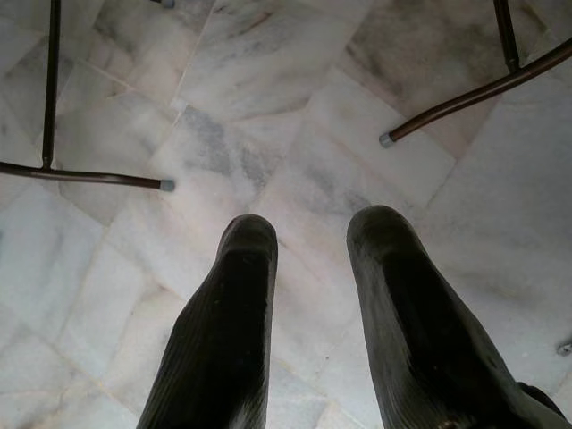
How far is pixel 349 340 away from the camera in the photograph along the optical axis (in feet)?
2.243

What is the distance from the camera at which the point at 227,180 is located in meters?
0.793

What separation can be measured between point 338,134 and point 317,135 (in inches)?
1.66

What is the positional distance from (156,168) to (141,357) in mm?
411

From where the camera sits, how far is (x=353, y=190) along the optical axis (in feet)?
2.376

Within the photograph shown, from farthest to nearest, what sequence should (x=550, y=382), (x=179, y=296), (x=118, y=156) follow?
(x=118, y=156), (x=179, y=296), (x=550, y=382)

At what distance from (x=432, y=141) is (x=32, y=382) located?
100.7cm

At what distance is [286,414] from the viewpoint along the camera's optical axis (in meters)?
0.690

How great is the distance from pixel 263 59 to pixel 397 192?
0.423 m

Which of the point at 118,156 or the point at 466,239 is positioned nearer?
the point at 466,239

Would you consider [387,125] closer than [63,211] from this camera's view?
Yes

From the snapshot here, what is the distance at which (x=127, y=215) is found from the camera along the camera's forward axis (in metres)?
0.839

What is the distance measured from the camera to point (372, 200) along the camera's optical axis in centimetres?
71.2

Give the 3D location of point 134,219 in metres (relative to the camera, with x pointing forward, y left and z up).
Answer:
(0.833, 0.345, -0.009)

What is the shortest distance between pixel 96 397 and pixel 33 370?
178 mm

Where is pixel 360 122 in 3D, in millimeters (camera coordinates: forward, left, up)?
(743, -146, 186)

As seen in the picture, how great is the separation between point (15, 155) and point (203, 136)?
508mm

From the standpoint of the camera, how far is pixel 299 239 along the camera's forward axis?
73.3cm

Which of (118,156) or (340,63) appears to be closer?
(340,63)

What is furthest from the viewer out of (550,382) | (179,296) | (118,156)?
(118,156)

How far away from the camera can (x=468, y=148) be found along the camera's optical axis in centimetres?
68.6

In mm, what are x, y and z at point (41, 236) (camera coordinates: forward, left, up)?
(887, 591, -50)

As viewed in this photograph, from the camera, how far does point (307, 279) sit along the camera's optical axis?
718 millimetres
